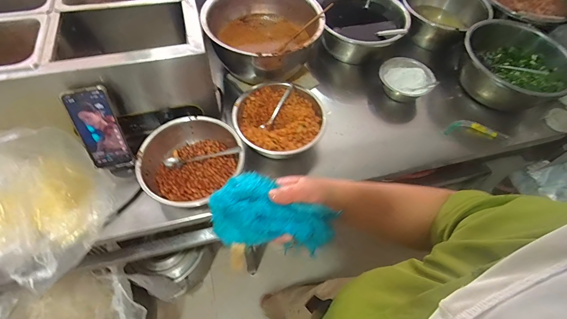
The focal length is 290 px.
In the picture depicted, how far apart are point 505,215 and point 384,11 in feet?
2.697

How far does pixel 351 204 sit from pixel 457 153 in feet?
2.071

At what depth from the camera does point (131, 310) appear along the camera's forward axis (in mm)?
802

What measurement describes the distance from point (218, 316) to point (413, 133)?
1.065 meters

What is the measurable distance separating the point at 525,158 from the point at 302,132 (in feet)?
2.663

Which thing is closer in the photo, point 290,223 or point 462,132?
point 290,223

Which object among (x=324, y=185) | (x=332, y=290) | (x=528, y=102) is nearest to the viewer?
(x=324, y=185)

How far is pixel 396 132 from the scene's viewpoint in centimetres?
94.3

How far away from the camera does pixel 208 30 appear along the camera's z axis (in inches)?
28.06

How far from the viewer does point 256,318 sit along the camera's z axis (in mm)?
1255

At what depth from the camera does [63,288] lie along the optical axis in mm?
819

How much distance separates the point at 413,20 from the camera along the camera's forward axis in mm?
860

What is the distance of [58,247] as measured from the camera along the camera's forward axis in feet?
1.669

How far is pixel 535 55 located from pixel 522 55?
0.030 m

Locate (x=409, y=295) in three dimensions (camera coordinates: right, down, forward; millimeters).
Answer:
(106, 115, 249)

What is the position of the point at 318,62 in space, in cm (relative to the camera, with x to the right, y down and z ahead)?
(11.1, -30.2, 92.0)

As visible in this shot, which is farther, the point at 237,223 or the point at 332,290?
the point at 332,290

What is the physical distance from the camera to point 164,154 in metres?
0.693

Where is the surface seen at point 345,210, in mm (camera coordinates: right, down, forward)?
(88, 72, 418)

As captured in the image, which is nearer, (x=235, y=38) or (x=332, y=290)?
(x=332, y=290)

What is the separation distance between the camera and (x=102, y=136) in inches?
23.15

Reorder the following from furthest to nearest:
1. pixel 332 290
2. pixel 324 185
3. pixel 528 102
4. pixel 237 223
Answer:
pixel 528 102, pixel 332 290, pixel 324 185, pixel 237 223

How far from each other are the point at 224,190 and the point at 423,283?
0.215m
